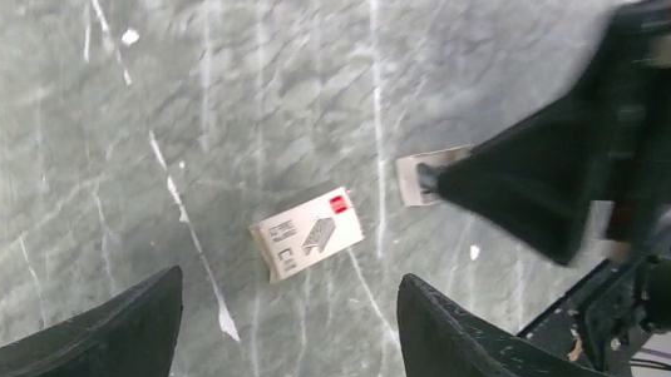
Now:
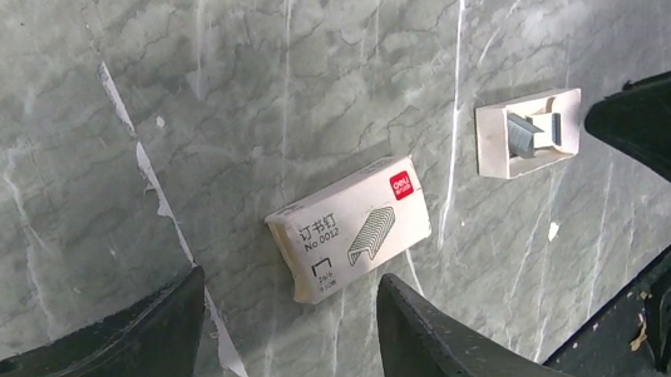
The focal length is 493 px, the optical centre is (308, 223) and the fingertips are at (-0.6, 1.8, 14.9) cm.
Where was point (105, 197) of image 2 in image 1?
[149, 208]
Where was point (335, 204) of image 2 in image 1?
[293, 214]
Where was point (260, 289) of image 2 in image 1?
[247, 276]
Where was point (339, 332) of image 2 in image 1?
[306, 315]
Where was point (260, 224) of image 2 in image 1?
[245, 232]
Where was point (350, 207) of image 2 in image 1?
[303, 216]
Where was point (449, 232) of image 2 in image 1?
[385, 247]
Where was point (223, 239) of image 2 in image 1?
[222, 240]
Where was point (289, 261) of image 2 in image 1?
[265, 256]
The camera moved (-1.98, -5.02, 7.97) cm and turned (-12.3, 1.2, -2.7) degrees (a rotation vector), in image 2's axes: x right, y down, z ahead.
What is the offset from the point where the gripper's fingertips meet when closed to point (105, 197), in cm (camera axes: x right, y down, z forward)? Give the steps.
Same point in image 1: (149, 208)
Lens distortion: small
Without the rotation = (149, 208) rotated by (12.3, -1.2, 2.7) degrees = (136, 91)
Parallax in y = 91 - 197 = -106 px
Pixels from centre = 91 - 223 = -132 px
Depth = (focal length * move down - pixels from centre * move ahead) / parallax = (493 * (-5.02) - (-132) * 7.97) / (-106) = (-2474.86 - (-1052.04)) / (-106) = -1422.82 / (-106) = 13.4 cm
Right of the camera = (x - centre x) * depth / focal length = (105 - 308) * 13.4 / 493 = -5.5 cm
Down from the camera = (y - centre y) * depth / focal length = (197 - 223) * 13.4 / 493 = -0.7 cm
From the fingertips = (right, down, depth) - fingertips = (-5.5, -0.7, 13.4) - (-0.6, 1.8, 14.9) = (-4.9, -2.5, -1.5) cm
Between the fingers? no
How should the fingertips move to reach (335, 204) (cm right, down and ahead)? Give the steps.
Same point in image 1: (293, 214)
Lens distortion: small
Without the rotation = (293, 214) rotated by (12.3, -1.2, 2.7) degrees = (285, 105)
Parallax in y = 105 - 204 = -99 px
Pixels from centre = 105 - 223 = -118 px
Depth = (focal length * move down - pixels from centre * move ahead) / parallax = (493 * (-5.02) - (-118) * 7.97) / (-99) = (-2474.86 - (-940.46)) / (-99) = -1534.4 / (-99) = 15.5 cm
Right of the camera = (x - centre x) * depth / focal length = (335 - 308) * 15.5 / 493 = 0.8 cm
Down from the camera = (y - centre y) * depth / focal length = (204 - 223) * 15.5 / 493 = -0.6 cm
From the fingertips = (right, down, depth) - fingertips = (0.8, -0.6, 15.5) - (-0.6, 1.8, 14.9) = (1.4, -2.4, 0.6) cm
Between the fingers? no
